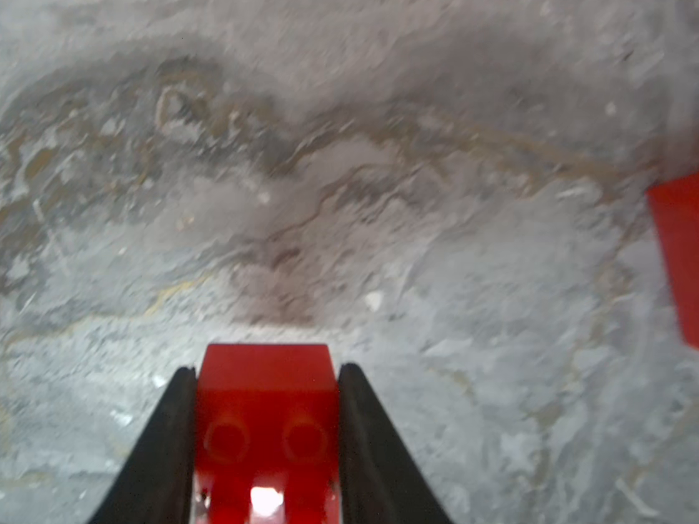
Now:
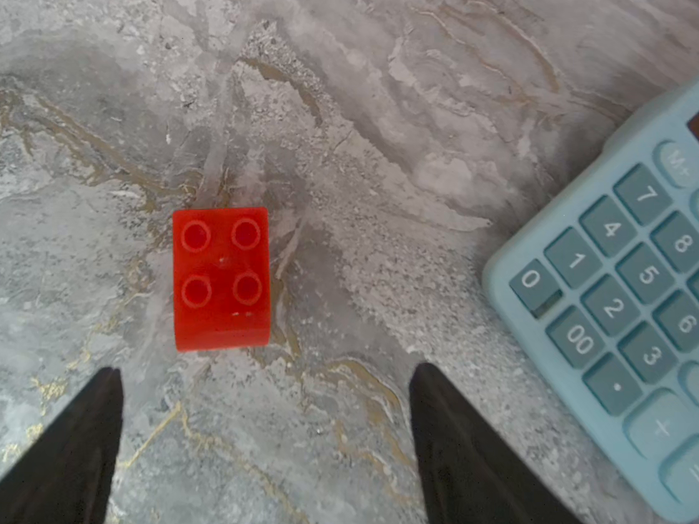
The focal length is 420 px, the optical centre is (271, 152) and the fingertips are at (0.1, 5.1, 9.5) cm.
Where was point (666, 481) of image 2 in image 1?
out of view
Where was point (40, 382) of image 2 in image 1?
[531, 411]
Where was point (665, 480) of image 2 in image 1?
out of view
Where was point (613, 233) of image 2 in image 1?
out of view
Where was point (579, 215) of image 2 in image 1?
out of view
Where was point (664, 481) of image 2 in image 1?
out of view
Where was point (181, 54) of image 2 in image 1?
out of view
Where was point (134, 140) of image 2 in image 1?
[567, 125]
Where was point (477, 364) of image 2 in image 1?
out of view
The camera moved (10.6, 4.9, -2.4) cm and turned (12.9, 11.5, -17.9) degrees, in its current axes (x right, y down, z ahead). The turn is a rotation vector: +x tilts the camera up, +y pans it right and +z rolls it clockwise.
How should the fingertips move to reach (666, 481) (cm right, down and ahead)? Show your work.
Match in image 1: out of view, so can't triangulate
Estimated depth ≈ 15.6 cm
Right of the camera ≈ 14.8 cm
Down from the camera ≈ 11.4 cm
Offset = (right, down, depth) - fingertips = (14.8, 11.4, 15.6) - (0.1, 5.1, 9.5) = (14.7, 6.3, 6.1) cm
Between the fingers? no
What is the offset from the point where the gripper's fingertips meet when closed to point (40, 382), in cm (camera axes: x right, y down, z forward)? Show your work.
Match in image 1: (531, 411)
Lens distortion: small
Corrected for the turn = (531, 411) rotated by (-12.9, -11.5, 17.9) degrees = (353, 600)
Disparity in x = 353 - 40 = 313 px
Pixels from centre = 353 - 271 = 82 px
Depth = (focal length · move right - pixels from centre · move ahead) / disparity = (420 · 10.6 - 82 · (-2.4)) / 313 = (4452 - (-196.8)) / 313 = 4648.8 / 313 = 14.9 cm
Right of the camera ≈ -8.2 cm
Down from the camera ≈ 7.6 cm
Offset = (right, down, depth) - fingertips = (-8.2, 7.6, 14.9) - (0.1, 5.1, 9.5) = (-8.3, 2.5, 5.4) cm
Between the fingers? no
